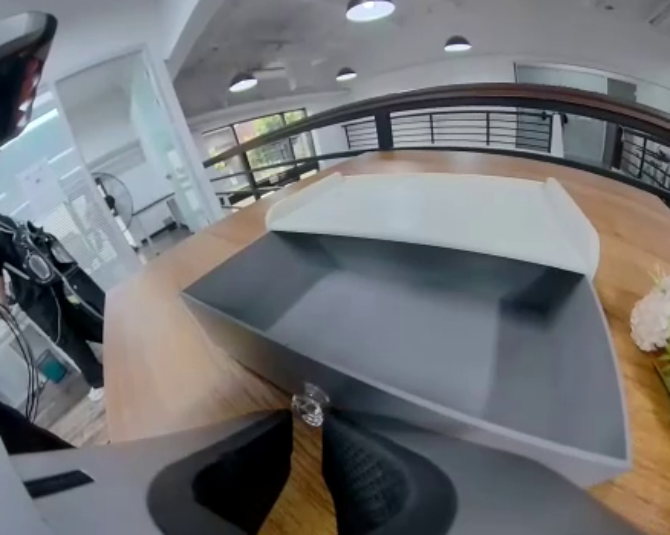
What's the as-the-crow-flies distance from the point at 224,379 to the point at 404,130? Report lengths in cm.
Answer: 790.4 cm.
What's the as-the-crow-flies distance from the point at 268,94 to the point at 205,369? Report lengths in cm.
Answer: 676.9 cm.
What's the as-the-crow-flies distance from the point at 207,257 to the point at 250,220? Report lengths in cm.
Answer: 15.7 cm.
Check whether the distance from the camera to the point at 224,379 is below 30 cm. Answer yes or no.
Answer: Yes.
